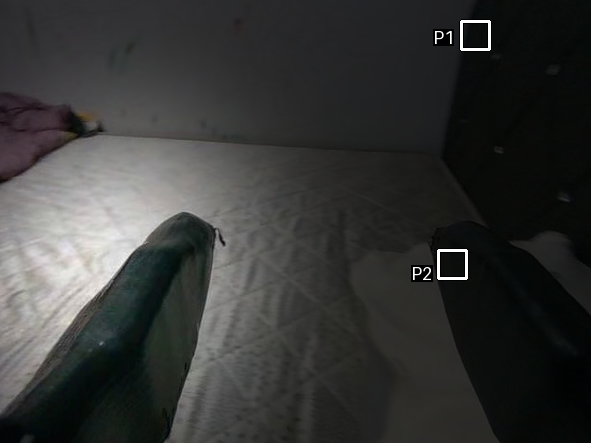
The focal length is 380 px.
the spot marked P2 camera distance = 9.2 centimetres.
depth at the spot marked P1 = 99.5 centimetres.
